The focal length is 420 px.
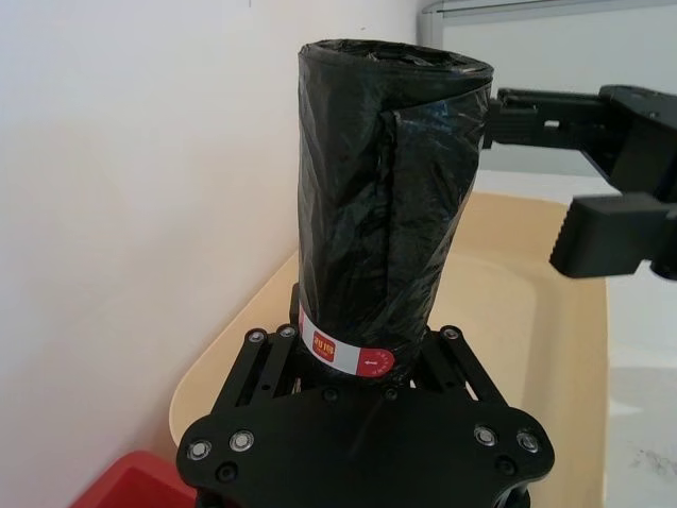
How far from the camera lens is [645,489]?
28.2cm

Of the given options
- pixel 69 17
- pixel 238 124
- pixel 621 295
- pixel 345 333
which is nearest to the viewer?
pixel 345 333

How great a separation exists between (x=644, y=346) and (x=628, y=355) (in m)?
0.022

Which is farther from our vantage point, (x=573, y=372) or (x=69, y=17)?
(x=573, y=372)

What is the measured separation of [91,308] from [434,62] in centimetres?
20.9

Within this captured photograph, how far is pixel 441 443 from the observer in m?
0.099

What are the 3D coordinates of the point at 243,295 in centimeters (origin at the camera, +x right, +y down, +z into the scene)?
(-8.1, 3.6, 35.8)

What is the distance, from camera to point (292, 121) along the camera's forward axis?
375mm

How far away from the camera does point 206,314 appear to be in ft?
1.031

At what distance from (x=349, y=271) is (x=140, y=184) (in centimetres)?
17.5

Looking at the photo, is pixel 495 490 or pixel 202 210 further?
pixel 202 210

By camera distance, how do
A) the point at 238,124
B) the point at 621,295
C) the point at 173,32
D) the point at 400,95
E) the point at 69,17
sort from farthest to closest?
the point at 621,295 → the point at 238,124 → the point at 173,32 → the point at 69,17 → the point at 400,95

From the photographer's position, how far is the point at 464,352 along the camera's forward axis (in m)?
0.142

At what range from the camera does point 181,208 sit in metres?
0.265

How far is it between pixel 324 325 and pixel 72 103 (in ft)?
0.522

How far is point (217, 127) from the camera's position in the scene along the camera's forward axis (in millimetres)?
280

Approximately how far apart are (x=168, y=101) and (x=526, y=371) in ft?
1.110

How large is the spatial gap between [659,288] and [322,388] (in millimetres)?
495

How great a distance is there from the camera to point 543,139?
151 millimetres

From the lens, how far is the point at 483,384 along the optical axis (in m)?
0.129

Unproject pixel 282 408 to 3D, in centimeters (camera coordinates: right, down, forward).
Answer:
(-1.5, 4.1, 11.0)

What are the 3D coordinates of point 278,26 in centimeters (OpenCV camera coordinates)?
(-4.6, -17.7, 32.3)
